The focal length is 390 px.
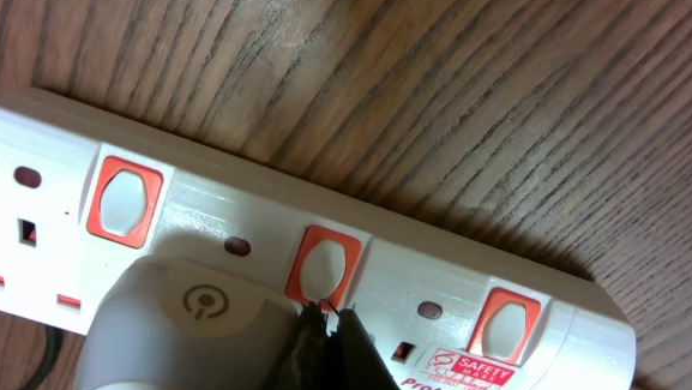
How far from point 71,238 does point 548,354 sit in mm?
135

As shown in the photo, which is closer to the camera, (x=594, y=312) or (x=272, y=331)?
(x=272, y=331)

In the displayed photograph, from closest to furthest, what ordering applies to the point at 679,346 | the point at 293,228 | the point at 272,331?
the point at 272,331 → the point at 293,228 → the point at 679,346

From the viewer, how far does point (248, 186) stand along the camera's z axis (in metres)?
0.101

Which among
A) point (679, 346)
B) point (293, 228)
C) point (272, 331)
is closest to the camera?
point (272, 331)

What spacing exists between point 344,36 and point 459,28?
2.9 centimetres

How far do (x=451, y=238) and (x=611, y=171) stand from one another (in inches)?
1.94

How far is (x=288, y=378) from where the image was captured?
0.201 ft

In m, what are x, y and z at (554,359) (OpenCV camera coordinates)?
(0.060, 0.047, 0.113)

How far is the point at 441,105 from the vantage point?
10.6 cm

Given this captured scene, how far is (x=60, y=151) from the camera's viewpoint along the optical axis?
9.3 cm

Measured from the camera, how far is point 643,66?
0.327ft

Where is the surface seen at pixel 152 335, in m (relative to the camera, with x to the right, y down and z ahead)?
(-0.038, 0.027, 0.075)

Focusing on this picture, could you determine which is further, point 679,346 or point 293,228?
point 679,346

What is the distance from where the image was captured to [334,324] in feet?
0.342

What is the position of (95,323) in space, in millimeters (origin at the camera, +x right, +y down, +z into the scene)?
(-54, 27, 82)

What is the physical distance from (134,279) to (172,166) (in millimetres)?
29

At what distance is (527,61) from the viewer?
0.100m

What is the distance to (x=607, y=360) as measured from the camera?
11.4 cm

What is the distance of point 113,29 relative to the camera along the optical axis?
100 millimetres

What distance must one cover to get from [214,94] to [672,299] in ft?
0.531

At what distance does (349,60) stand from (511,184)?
0.196 feet
